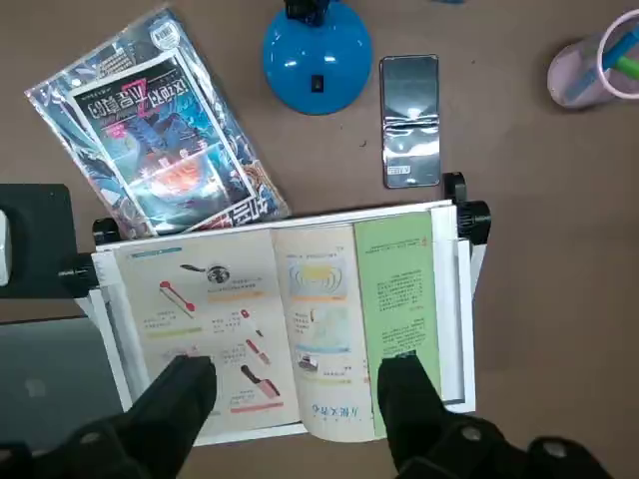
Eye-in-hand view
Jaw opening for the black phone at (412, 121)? The black phone at (412, 121): about 77 millimeters.
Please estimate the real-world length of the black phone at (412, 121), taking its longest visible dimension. About 168 millimeters.
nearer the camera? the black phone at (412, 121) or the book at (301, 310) That's the book.
